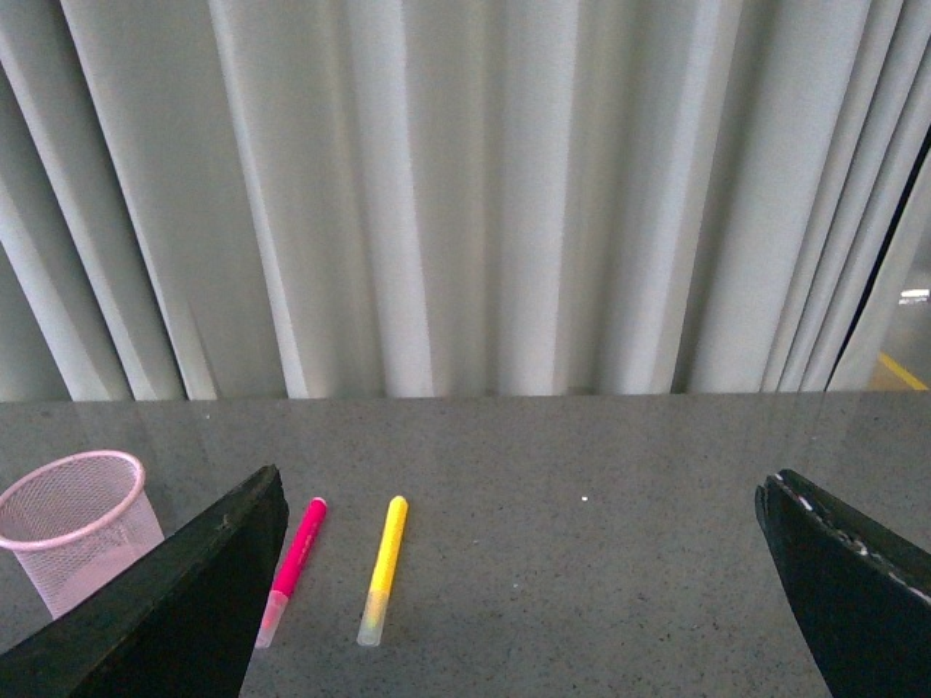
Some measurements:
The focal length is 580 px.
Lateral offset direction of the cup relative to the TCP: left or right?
left
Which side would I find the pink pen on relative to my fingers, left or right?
left
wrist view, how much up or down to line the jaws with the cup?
19.7 centimetres down
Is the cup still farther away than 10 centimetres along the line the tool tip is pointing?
yes
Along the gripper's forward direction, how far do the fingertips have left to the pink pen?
23.0 centimetres
